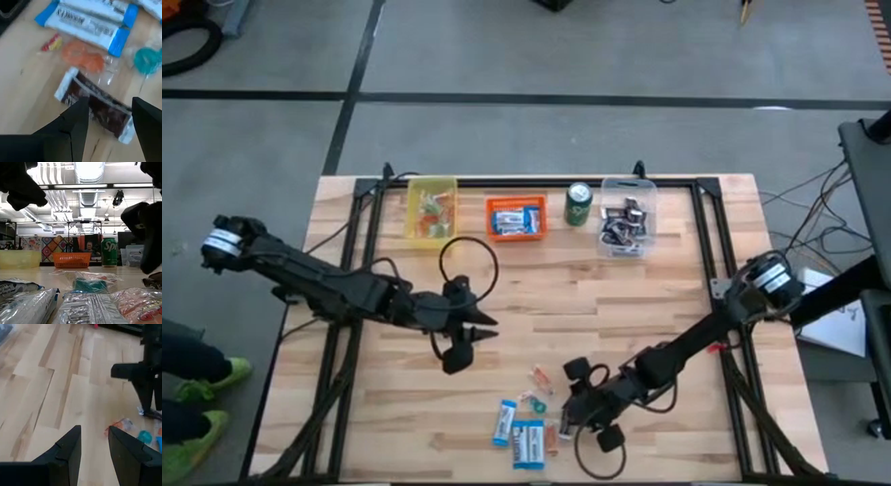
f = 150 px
From the hand's current position, the dark brown bar near (96, 108) is to the left.
In image space, the end effector points at the teal sweet near (152, 57) after moving up.
For the fingertips to be even with the teal sweet near (152, 57), the arm must advance 1.6in.
The lateral correction needed for the teal sweet near (152, 57) is to the right.
